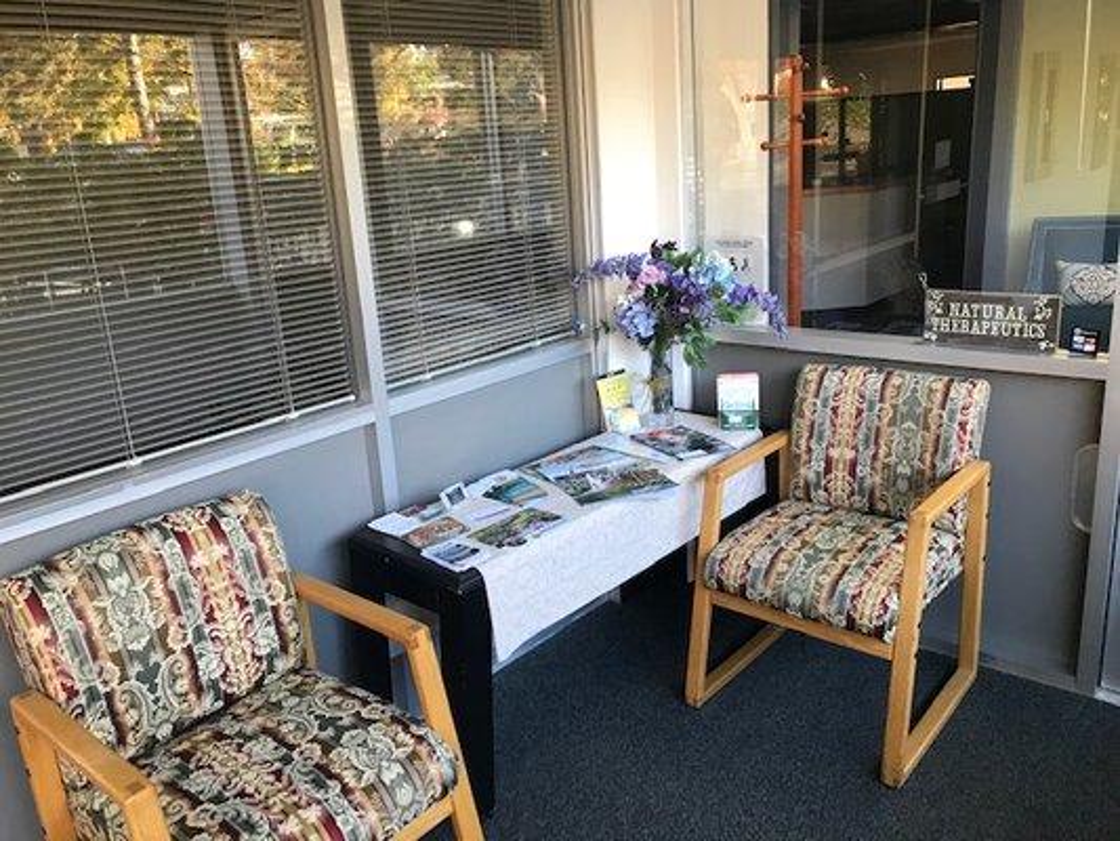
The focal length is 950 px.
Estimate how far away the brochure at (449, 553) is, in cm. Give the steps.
Edges: (421, 553), (485, 553)
Physical size ≈ 14.4 cm
Size in the image = 485 - 421 = 64 px
Distance = focal length · physical size / size in the image = 950 · 14.4 / 64 = 213.8 cm
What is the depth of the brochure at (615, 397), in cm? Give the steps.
Edges: (612, 371), (623, 433)
Physical size ≈ 19.2 cm
Size in the image = √((623 - 612)² + (433 - 371)²) = 63 px
Distance = focal length · physical size / size in the image = 950 · 19.2 / 63 = 289.5 cm
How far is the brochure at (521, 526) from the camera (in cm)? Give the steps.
Edges: (471, 536), (561, 516)
Physical size ≈ 22.2 cm
Size in the image = √((561 - 471)² + (536 - 516)²) = 92 px
Distance = focal length · physical size / size in the image = 950 · 22.2 / 92 = 229.2 cm
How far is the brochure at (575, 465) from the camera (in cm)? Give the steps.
Edges: (527, 468), (637, 458)
Physical size ≈ 31.6 cm
Size in the image = √((637 - 527)² + (468 - 458)²) = 110 px
Distance = focal length · physical size / size in the image = 950 · 31.6 / 110 = 272.9 cm
